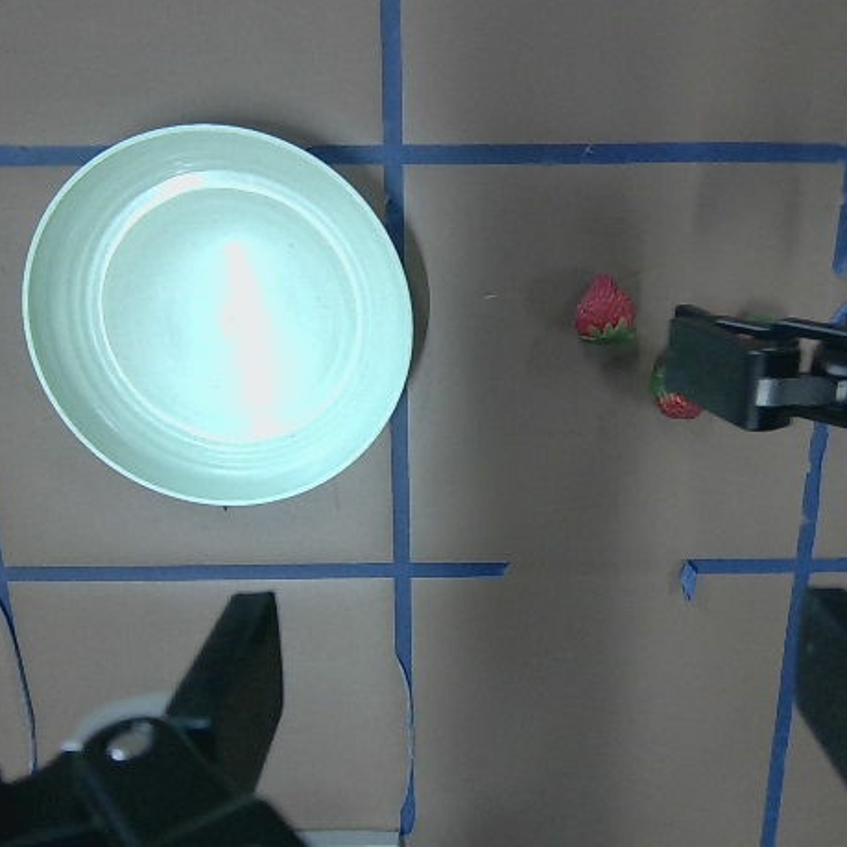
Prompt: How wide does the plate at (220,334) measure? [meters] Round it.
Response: 0.20

